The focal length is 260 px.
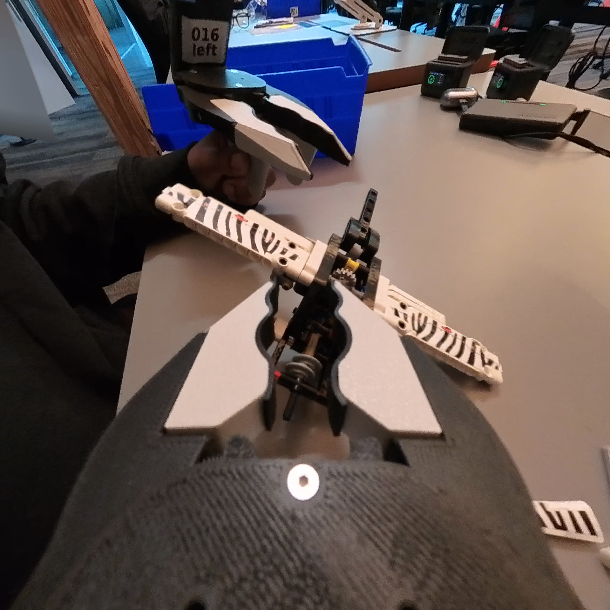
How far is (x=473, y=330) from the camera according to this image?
0.19 meters

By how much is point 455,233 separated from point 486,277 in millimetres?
63

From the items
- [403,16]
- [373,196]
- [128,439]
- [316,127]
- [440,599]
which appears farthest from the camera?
[403,16]

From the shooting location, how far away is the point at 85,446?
166 mm

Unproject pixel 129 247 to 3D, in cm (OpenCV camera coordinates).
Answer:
(-19.8, -6.5, 28.8)

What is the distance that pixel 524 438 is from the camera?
14.9 cm

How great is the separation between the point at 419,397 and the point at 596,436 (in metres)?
0.16

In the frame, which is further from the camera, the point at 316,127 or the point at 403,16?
the point at 403,16

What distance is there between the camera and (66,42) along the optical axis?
114.1 centimetres

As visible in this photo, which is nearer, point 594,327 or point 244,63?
point 594,327

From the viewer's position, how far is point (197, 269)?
258 mm

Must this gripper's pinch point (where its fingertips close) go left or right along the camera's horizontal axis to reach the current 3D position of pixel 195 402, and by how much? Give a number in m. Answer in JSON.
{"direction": "left", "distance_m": 0.029}

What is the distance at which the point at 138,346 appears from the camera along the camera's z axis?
0.679 feet

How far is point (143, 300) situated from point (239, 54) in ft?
1.52

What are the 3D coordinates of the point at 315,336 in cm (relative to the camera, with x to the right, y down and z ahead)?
(0.6, 1.8, 14.8)

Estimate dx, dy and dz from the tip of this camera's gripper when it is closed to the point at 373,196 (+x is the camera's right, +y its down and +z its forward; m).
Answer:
(0.047, -0.060, 0.023)

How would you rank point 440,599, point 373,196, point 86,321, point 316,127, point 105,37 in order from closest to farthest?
point 440,599 < point 373,196 < point 316,127 < point 86,321 < point 105,37

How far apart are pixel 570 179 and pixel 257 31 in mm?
1345

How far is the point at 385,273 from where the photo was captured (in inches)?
9.32

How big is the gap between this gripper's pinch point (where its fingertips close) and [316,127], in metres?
0.13

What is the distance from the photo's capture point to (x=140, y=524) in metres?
0.04

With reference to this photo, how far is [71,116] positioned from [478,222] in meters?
4.67

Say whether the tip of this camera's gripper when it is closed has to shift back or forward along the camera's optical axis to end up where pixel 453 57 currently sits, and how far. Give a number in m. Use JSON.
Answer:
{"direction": "forward", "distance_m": 0.318}

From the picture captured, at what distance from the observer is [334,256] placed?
0.475 feet

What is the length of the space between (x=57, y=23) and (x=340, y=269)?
1.86 meters

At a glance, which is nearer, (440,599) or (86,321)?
(440,599)

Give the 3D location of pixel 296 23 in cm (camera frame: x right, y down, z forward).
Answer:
(-3.9, -124.2, 113.1)
